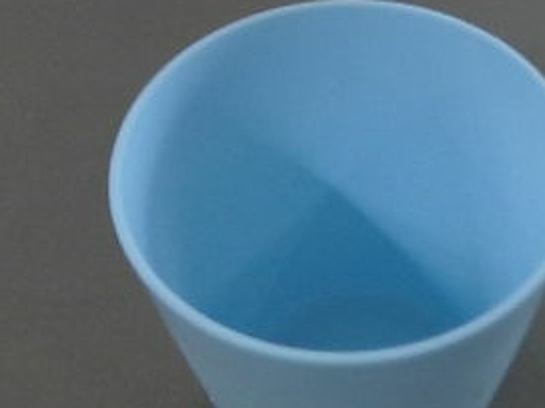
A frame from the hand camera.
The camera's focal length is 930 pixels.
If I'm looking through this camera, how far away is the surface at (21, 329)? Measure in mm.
238 mm
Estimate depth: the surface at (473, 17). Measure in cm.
29.6 cm
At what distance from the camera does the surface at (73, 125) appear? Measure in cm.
28.0 cm
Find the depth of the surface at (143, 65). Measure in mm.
293 mm
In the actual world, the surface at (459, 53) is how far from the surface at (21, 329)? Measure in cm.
13.0 cm
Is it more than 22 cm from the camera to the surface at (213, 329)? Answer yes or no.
No
